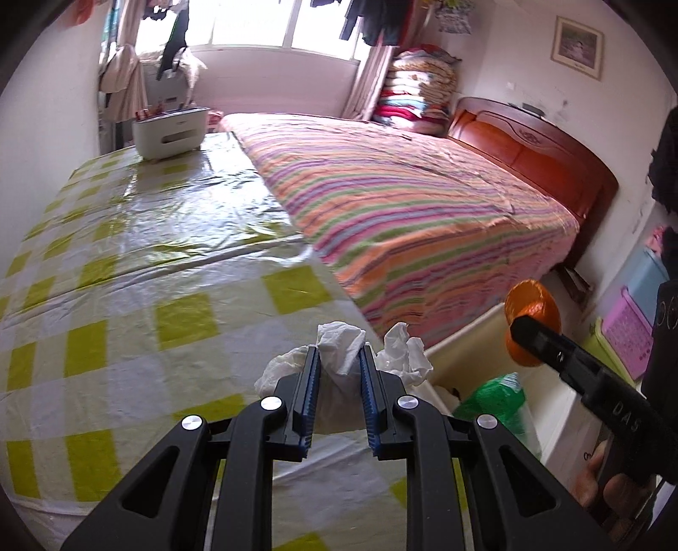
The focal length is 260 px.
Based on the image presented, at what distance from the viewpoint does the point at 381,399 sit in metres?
0.081

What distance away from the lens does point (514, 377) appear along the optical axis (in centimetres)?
18.7

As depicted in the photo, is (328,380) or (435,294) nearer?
(328,380)

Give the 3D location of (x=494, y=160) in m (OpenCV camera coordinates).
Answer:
(1.310, -1.074, 1.717)

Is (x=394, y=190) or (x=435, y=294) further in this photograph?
(x=394, y=190)

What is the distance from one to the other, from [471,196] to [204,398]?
74.6 cm

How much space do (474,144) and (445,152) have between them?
0.940m

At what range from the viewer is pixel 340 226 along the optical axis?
0.375m

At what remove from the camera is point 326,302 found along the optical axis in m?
0.249

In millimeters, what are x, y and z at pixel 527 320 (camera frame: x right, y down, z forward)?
(113, 20, 126)

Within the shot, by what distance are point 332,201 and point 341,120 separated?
1.209 metres

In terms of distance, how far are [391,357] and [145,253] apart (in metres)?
0.296

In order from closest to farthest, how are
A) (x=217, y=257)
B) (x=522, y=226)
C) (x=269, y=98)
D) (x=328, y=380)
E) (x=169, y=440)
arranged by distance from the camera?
1. (x=169, y=440)
2. (x=328, y=380)
3. (x=217, y=257)
4. (x=522, y=226)
5. (x=269, y=98)

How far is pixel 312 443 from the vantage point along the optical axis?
0.150 m

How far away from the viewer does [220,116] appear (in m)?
1.619

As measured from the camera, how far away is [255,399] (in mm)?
166

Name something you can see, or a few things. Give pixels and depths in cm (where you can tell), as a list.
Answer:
- white tissue box (170, 131): 44.1 cm
- green wrapper (500, 394): 18.2 cm
- crumpled white tissue (341, 346): 11.6 cm
- striped cover (415, 203): 46.5 cm
- peel (532, 305)
- shiny yellow-checked cloth (140, 271): 22.7 cm

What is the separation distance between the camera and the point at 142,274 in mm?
225
